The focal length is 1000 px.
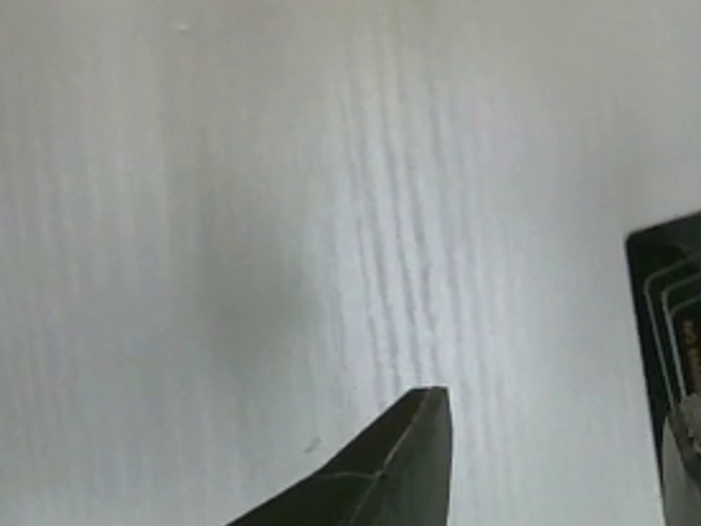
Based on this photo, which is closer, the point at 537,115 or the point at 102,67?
the point at 102,67

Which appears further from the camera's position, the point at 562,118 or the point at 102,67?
the point at 562,118

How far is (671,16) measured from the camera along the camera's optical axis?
0.22 metres

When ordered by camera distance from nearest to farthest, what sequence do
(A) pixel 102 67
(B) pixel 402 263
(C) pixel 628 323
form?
(A) pixel 102 67, (B) pixel 402 263, (C) pixel 628 323

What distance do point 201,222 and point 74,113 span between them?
28 mm

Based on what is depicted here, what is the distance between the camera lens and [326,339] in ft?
0.65

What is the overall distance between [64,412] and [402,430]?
3.19 inches

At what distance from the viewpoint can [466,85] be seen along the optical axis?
0.20 m

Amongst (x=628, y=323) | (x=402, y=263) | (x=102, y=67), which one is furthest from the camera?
(x=628, y=323)

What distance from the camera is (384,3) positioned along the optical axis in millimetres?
195

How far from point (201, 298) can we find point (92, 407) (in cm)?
2.7

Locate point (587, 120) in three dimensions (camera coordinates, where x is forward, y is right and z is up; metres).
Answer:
(0.214, 0.052, 0.031)

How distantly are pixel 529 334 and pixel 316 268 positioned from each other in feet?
0.17

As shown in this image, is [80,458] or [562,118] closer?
[80,458]

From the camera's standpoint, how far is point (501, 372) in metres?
0.21

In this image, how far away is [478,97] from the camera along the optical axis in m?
0.20

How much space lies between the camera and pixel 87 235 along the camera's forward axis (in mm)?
182

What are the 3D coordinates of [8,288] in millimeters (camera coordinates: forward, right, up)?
(179, -56, -4)

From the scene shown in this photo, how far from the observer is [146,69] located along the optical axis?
18.2 cm

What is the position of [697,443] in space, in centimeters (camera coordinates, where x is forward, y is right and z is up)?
(11.4, 4.2, -2.2)

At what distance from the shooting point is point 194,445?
19.2cm

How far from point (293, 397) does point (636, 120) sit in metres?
0.10

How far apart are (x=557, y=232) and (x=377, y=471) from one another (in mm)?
118
